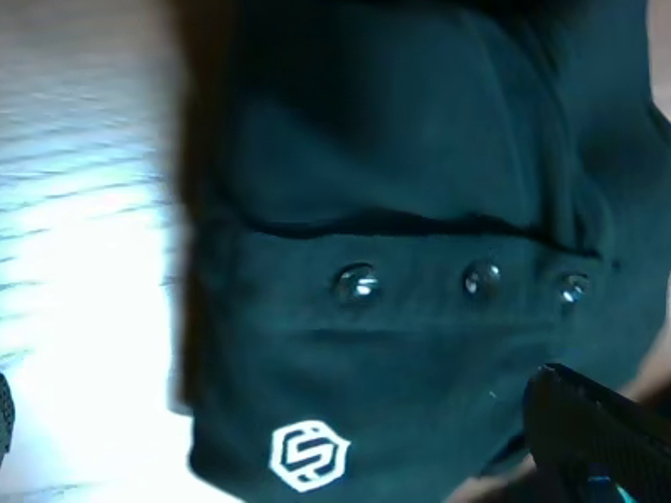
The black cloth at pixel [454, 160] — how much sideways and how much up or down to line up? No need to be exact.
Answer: You'd go 5 centimetres to the right and 2 centimetres up.
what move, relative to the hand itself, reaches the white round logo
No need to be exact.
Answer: That's 1 centimetre to the right, 6 centimetres down and 3 centimetres forward.
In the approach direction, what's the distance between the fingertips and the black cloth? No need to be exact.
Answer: Around 7 centimetres to go.
